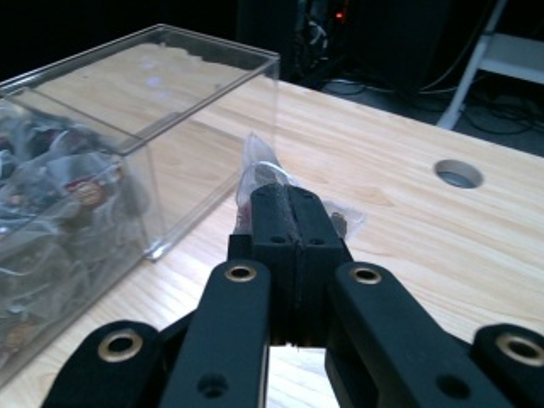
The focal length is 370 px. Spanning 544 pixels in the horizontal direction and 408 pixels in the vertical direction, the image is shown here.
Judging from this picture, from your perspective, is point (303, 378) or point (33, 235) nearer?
point (33, 235)

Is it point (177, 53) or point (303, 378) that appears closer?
point (303, 378)

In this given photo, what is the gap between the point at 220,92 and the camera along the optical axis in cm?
28.4

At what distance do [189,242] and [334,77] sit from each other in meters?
1.877

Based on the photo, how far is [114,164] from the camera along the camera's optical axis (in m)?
0.230

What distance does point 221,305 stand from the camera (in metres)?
0.064

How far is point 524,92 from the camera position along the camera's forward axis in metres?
1.889

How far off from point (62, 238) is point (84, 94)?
0.193 m

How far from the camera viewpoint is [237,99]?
0.307 metres

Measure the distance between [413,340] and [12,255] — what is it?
0.704ft

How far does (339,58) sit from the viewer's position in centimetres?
188.9

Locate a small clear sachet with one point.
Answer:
[257,174]

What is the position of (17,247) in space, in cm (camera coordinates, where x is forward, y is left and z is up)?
(19.5, 14.0, -2.4)

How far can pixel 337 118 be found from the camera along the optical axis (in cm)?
48.1

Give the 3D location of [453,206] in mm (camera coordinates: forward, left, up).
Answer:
(367, -174, -2)

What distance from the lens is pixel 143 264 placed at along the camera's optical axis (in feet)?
0.973

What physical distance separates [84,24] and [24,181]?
3.552 feet

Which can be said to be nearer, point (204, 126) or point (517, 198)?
point (204, 126)
